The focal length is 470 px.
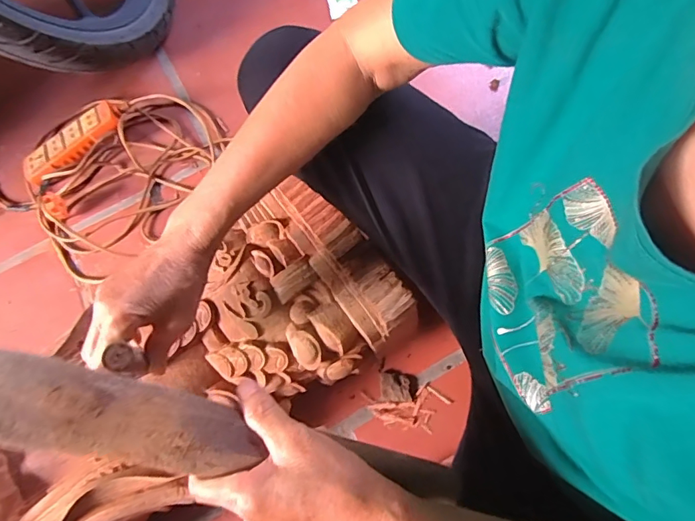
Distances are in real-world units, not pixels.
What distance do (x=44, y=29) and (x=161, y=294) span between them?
2.067 feet

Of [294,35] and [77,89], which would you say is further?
[77,89]

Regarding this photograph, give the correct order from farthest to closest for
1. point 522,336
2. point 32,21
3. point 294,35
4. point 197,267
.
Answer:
point 32,21 > point 294,35 > point 197,267 > point 522,336

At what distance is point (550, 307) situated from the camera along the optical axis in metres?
0.306

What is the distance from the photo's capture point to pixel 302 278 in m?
0.512

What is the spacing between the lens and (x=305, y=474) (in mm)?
296

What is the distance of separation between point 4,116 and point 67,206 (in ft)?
0.901

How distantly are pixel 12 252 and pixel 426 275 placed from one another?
744mm

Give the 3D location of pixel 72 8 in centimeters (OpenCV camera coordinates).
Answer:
(-51.7, -47.6, 88.1)

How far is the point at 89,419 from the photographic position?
0.995 feet

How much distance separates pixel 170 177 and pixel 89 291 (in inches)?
9.15

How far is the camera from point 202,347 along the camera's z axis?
524mm

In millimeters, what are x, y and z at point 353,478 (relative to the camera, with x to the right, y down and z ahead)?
(4, 134, 295)

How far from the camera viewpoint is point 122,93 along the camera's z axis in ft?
3.055

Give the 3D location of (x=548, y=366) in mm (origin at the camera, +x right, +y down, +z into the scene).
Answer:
(126, 66, 292)

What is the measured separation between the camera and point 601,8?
216mm

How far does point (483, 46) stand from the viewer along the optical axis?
288 millimetres

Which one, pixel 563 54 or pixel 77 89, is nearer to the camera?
pixel 563 54

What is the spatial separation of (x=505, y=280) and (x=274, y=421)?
201mm

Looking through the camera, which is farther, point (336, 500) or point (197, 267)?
point (197, 267)

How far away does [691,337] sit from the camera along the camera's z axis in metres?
0.207

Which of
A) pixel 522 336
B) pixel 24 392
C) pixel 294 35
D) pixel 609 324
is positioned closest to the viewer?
pixel 609 324

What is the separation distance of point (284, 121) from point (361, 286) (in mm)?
200
